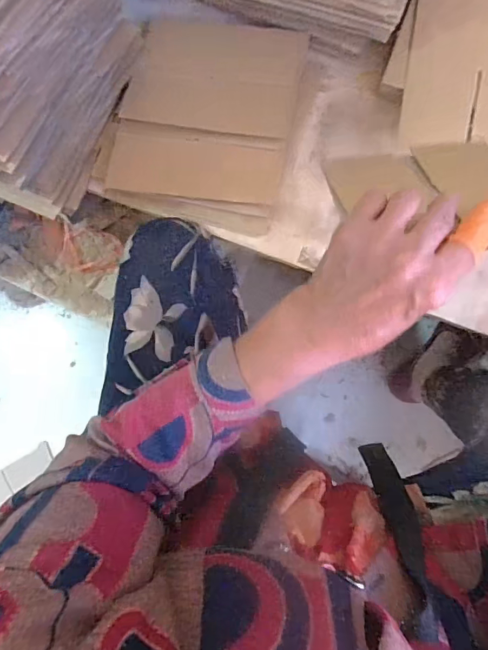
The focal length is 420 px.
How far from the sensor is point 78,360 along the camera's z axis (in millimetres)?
868

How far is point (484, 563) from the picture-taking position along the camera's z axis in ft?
1.15

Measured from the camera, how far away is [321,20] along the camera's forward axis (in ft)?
1.56

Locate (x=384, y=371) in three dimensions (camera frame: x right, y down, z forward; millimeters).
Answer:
(264, 88, 787)

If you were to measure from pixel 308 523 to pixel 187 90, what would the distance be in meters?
0.48

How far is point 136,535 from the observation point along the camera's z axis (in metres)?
0.24

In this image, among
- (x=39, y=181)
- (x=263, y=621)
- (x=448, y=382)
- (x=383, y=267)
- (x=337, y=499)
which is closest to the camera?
(x=263, y=621)

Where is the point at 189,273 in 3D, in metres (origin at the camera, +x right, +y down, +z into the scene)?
(-0.059, -0.055, 0.456)

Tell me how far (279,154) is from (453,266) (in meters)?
0.30

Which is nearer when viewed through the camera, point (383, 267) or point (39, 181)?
point (383, 267)

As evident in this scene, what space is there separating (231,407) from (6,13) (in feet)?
1.18

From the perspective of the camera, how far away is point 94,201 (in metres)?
0.58

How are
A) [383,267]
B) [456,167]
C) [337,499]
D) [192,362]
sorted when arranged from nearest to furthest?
[383,267]
[192,362]
[337,499]
[456,167]

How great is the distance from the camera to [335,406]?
0.80 metres

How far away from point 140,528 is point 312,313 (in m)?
0.17

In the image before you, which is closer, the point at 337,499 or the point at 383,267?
the point at 383,267

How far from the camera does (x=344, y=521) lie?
331mm

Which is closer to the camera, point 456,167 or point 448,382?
point 456,167

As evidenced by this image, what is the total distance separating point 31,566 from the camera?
20.2cm

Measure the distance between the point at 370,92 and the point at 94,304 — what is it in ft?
1.53

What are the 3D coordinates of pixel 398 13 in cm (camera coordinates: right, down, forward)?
(15.8, -31.9, 43.0)

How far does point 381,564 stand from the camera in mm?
300

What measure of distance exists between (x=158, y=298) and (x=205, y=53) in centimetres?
30.7
